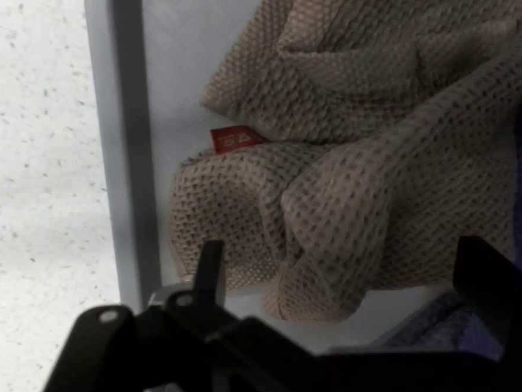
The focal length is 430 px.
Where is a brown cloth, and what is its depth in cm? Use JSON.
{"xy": [380, 86], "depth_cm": 18.2}
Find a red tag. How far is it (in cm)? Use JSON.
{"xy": [233, 137], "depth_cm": 19.9}
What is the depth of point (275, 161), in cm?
18.1
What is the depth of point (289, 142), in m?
0.196
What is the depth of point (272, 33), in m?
0.189
